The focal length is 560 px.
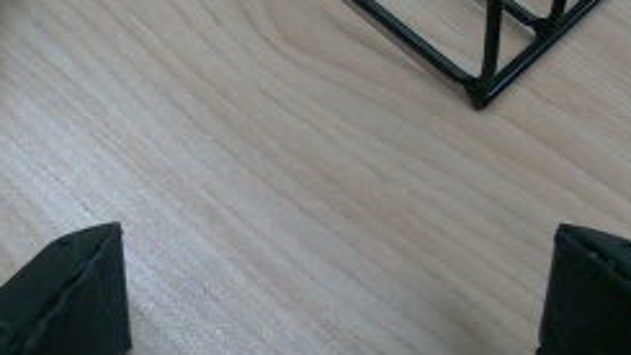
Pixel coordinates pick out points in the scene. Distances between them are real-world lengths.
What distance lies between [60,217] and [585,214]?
0.12 metres

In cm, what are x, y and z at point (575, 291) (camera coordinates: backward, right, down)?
(-8.5, 3.9, 1.7)

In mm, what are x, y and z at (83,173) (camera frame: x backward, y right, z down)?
(-117, -49, -1)

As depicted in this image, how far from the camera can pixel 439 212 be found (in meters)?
0.13

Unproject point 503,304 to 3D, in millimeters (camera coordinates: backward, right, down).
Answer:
(-120, 40, 27)

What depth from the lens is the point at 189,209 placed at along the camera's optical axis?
11.7cm

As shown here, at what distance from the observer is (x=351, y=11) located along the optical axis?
15.6 centimetres

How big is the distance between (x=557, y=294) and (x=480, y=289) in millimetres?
32

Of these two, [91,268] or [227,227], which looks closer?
[91,268]

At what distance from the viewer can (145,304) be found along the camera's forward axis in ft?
0.35

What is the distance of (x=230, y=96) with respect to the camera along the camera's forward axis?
0.439 feet

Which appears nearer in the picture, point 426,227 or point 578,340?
point 578,340

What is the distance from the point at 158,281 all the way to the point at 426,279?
5.6 centimetres

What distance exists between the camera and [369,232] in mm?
122

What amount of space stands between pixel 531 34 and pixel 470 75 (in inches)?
1.22

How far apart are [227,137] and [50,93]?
0.04 metres

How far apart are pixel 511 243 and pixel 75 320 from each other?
95 mm

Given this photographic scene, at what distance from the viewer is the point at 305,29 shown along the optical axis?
14.9 cm

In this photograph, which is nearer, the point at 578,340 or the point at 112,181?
the point at 578,340

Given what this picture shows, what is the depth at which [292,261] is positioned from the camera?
0.12 meters

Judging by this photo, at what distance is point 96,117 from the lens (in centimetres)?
12.5

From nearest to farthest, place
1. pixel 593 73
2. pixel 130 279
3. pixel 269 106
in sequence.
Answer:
pixel 130 279 → pixel 269 106 → pixel 593 73

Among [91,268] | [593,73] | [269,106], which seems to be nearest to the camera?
[91,268]
